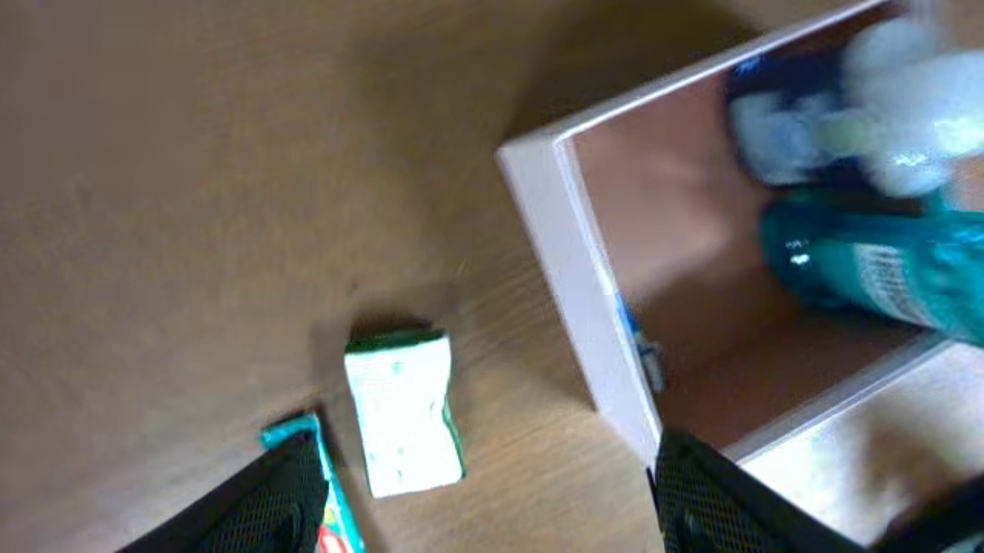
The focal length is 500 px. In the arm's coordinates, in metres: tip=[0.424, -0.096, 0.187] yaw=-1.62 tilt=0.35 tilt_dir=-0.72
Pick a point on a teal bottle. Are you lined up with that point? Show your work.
Teal bottle: pixel (894, 266)
Going straight down, the gripper lands at: (414, 273)
Offset right in the image ≈ 0.236 m
Offset up in the image ≈ 0.012 m
Image right, in the arm's axes = (cos(yaw), sin(yaw)) = (cos(-1.62), sin(-1.62)) = (-0.049, -0.999)
Image up, in the arm's axes = (-sin(yaw), cos(yaw)) = (0.999, -0.049)
Move = offset right × image right + offset up × image up = 0.236 × (-0.049, -0.999) + 0.012 × (0.999, -0.049) = (0.000, -0.236) m
New position = tip + move = (0.424, -0.096) + (0.000, -0.236) = (0.424, -0.332) m
Length of the move = √(0.000² + (-0.236)²) = 0.236 m
Lined up (within 0.02 m)? 0.236 ≥ 0.02, so no
